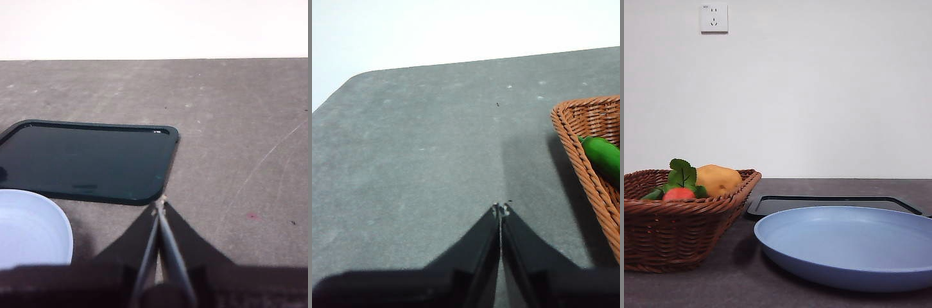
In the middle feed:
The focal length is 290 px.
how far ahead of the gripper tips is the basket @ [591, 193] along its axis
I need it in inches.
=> 3.3 in
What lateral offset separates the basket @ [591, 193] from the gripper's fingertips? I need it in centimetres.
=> 7.0 cm right
